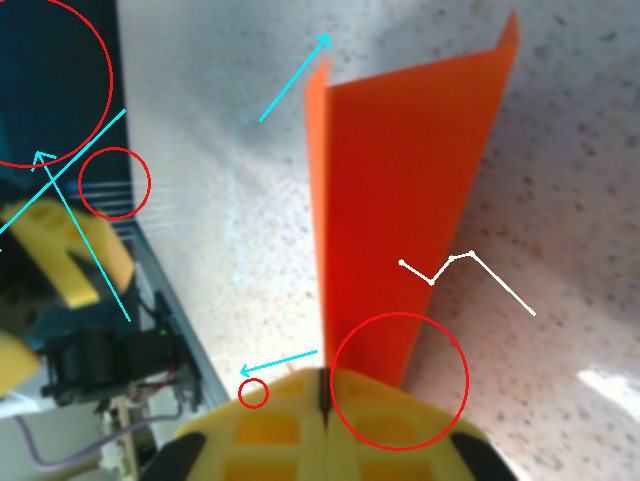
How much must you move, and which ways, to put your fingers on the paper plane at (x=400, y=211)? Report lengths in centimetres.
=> right: 2.1, up: 3.1 and forward: 3.6
